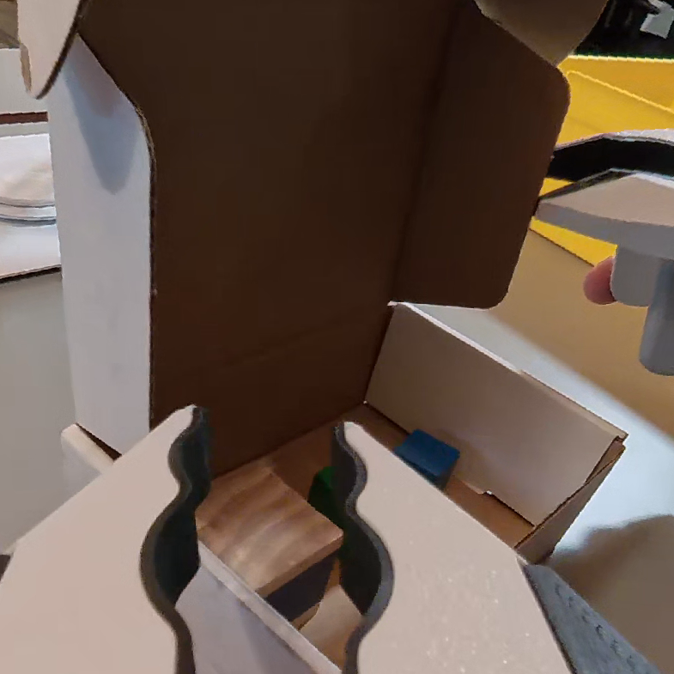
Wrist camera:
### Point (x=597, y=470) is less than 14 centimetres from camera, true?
Nope

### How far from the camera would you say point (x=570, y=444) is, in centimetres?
25.2

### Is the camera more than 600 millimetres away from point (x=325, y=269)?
Nope

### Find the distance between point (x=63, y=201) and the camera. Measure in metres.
0.162

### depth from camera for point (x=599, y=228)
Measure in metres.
0.217

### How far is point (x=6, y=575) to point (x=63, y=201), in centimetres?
10.1

